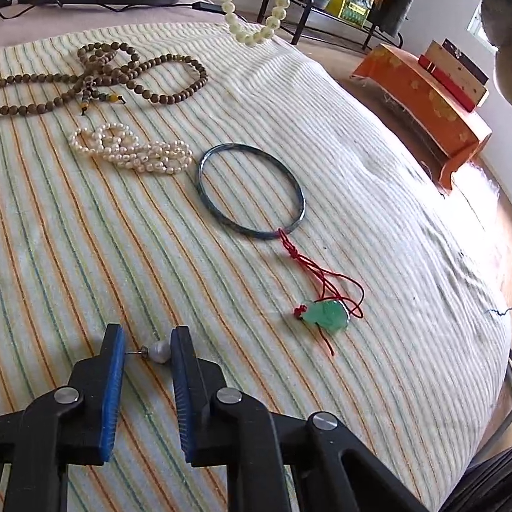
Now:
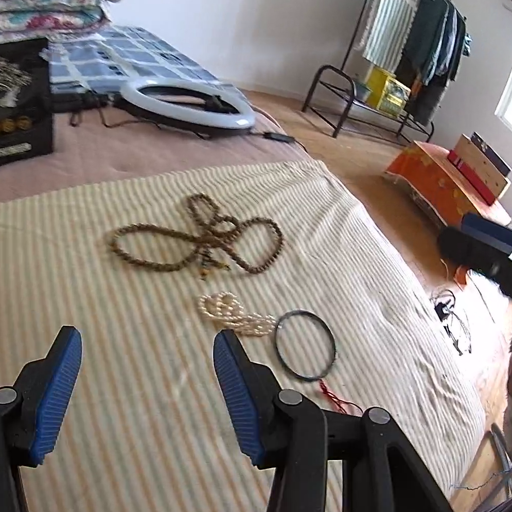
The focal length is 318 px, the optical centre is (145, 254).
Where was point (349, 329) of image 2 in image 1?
[319, 174]
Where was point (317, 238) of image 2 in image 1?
[258, 79]
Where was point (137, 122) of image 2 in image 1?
[37, 8]
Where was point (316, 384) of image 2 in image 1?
[277, 244]
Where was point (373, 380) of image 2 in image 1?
[369, 243]
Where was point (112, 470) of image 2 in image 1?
out of view
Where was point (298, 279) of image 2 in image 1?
[231, 113]
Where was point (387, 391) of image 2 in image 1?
[392, 262]
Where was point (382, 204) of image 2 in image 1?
hidden
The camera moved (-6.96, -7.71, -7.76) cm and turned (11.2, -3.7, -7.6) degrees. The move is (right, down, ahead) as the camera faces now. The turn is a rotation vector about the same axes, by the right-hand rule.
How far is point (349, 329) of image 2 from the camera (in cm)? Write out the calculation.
In image 1: (319, 174)
Lens distortion: too large to triangulate
Depth by eye: about 26.9 cm
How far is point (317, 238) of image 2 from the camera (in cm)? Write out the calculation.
In image 1: (258, 79)
Lens distortion: too large to triangulate
Depth by eye: about 34.9 cm
